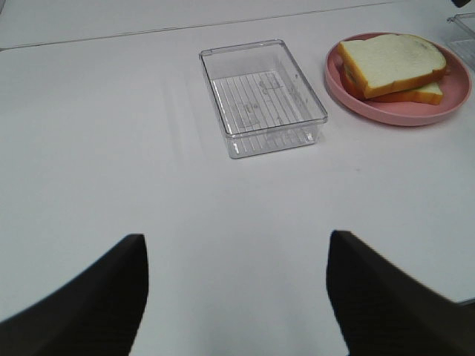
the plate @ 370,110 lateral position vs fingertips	right: 19.1cm
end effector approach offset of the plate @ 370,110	39.4cm
